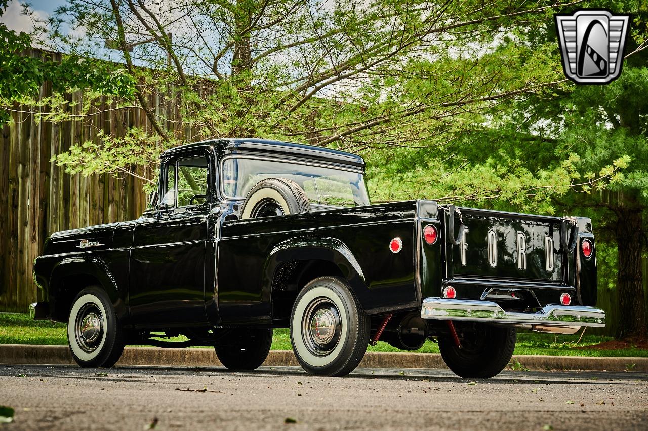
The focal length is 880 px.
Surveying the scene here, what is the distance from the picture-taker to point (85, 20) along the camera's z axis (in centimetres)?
1214

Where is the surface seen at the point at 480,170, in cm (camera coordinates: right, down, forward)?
(237, -68, 1335)

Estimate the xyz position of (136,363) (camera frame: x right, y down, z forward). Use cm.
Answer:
(-230, 182, 1081)

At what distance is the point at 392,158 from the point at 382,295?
761 centimetres

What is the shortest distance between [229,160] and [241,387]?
2.98m

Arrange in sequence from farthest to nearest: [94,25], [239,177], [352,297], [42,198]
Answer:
[42,198], [94,25], [239,177], [352,297]

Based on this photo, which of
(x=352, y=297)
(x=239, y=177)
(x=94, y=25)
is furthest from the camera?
(x=94, y=25)

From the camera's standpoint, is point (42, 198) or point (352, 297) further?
point (42, 198)

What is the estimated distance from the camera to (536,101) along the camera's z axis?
1554 cm

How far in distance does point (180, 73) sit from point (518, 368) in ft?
19.7

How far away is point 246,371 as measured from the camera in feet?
31.0

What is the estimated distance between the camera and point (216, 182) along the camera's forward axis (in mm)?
8648

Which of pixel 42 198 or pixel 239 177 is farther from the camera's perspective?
pixel 42 198

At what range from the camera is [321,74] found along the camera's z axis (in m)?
12.5

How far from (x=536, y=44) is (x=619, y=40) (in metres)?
1.72

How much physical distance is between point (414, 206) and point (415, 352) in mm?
6301

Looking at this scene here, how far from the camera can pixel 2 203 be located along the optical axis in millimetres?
13961

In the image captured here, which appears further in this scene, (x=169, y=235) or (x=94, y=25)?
(x=94, y=25)

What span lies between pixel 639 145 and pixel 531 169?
1816 millimetres

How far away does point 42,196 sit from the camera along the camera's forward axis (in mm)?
14328

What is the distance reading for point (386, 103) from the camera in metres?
12.3

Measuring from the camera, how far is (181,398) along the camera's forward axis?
5281 millimetres

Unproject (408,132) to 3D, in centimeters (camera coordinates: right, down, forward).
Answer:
(125, -123, 1298)
